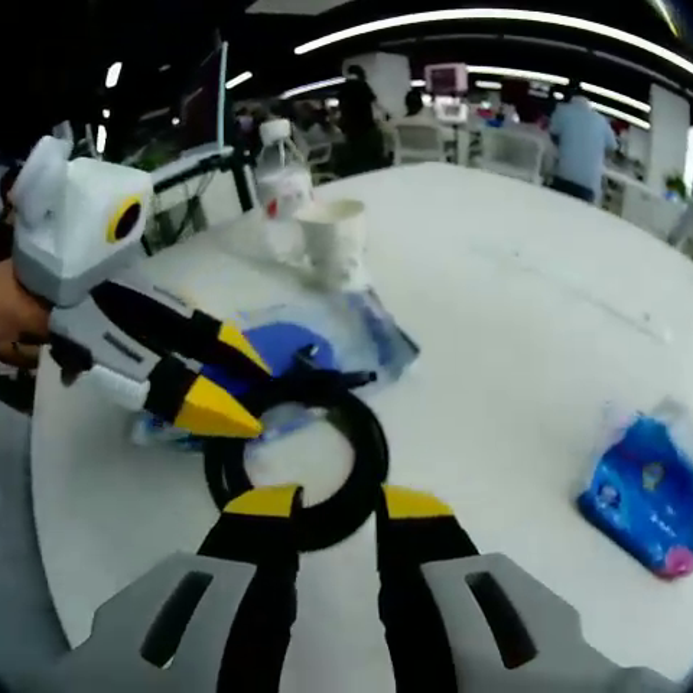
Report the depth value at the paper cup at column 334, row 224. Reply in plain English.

The paper cup at column 334, row 224 lies at roughly 24.3 cm from the camera.

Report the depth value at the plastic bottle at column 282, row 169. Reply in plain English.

The plastic bottle at column 282, row 169 lies at roughly 28.2 cm from the camera.

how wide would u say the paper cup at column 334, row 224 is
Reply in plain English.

The real width of the paper cup at column 334, row 224 is roughly 5.6 cm.

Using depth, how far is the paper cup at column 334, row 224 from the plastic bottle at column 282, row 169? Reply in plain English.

Measured in 3D, the distance from the paper cup at column 334, row 224 to the plastic bottle at column 282, row 169 is 10.9 cm.

